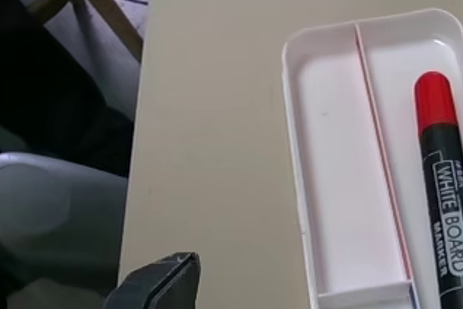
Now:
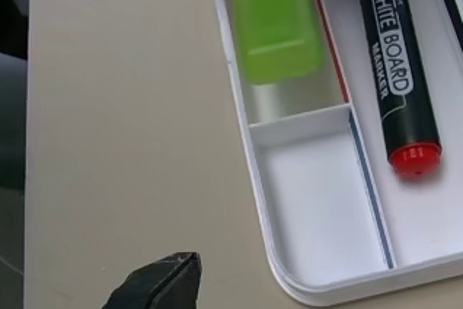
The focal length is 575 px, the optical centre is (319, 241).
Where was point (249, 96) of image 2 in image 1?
[320, 267]
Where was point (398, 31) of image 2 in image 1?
[458, 213]
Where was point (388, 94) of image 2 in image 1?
[447, 273]
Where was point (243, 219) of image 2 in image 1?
out of view
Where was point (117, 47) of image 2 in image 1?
[204, 206]
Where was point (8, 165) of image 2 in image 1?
[89, 271]
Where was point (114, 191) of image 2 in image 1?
out of view
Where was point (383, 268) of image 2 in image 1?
out of view
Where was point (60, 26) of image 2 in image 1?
[156, 184]
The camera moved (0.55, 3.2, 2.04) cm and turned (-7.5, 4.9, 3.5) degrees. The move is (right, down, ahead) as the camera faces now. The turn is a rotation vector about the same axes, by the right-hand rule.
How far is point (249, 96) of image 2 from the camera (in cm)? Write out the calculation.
Same point in image 1: (320, 267)
Lens distortion: small
Without the rotation = (320, 267) rotated by (7.5, -4.9, -3.5) degrees = (270, 193)
Parallax in y = 193 - 96 = 97 px
Pixels from centre = 193 - 241 = -48 px
Depth = (focal length * move down - pixels from centre * move ahead) / parallax = (575 * 3.2 - (-48) * 2.04) / 97 = (1840 - (-97.92)) / 97 = 1937.92 / 97 = 20.0 cm
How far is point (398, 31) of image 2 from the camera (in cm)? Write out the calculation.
Same point in image 1: (458, 213)
Lens distortion: small
Without the rotation = (458, 213) rotated by (7.5, -4.9, -3.5) degrees = (404, 131)
Parallax in y = 131 - 31 = 100 px
Pixels from centre = 131 - 241 = -110 px
Depth = (focal length * move down - pixels from centre * move ahead) / parallax = (575 * 3.2 - (-110) * 2.04) / 100 = (1840 - (-224.4)) / 100 = 2064.4 / 100 = 20.6 cm
